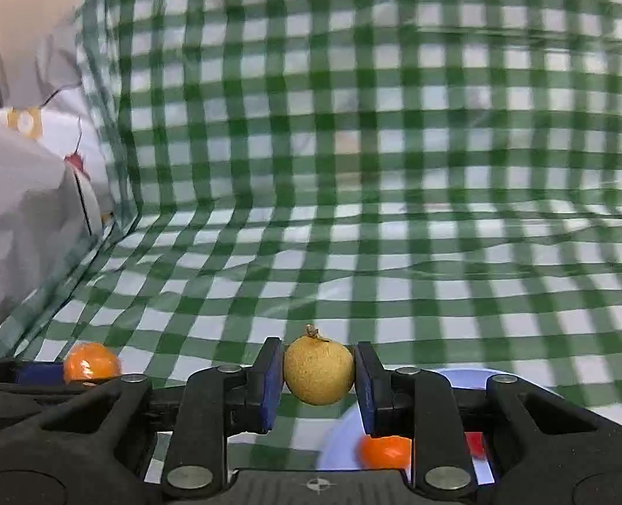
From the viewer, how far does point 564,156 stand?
1.794 ft

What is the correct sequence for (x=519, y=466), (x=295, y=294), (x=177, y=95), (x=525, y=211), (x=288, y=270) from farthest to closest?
1. (x=177, y=95)
2. (x=525, y=211)
3. (x=288, y=270)
4. (x=295, y=294)
5. (x=519, y=466)

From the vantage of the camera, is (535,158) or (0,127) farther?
(535,158)

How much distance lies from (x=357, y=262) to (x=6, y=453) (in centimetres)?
46.3

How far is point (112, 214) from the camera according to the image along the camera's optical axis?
2.052 ft

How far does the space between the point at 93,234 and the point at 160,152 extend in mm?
159

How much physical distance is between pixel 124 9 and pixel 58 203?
32.7 cm

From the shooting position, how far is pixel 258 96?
1.903ft

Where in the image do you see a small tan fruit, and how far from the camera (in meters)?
(318, 370), 0.125 meters

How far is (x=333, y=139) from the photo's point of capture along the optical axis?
0.60 metres

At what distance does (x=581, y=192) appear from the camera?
55.8 centimetres

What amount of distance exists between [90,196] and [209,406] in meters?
0.57

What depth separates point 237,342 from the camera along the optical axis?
41.4 cm

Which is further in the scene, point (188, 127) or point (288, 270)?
point (188, 127)

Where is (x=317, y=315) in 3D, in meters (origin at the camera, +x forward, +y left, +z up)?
(0.434, -0.006, -0.063)

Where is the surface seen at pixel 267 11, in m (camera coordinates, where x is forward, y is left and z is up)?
(0.549, 0.063, 0.338)

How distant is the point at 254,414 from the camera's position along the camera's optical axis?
3.64 inches

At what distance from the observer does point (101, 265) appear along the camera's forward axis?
0.55m
